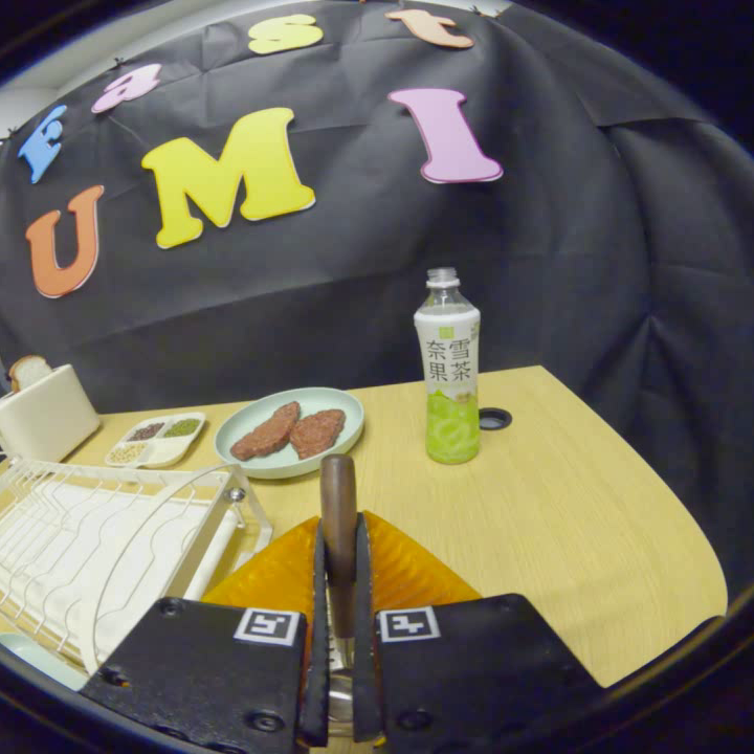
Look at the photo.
Of the spoon and the pale green plate, the camera is closer to the spoon.
Of the green tea bottle and the divided snack tray, the camera is closer to the green tea bottle.
Looking through the camera, the wooden table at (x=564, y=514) is about 0.230 meters away.
The green tea bottle is roughly 0.052 meters across.
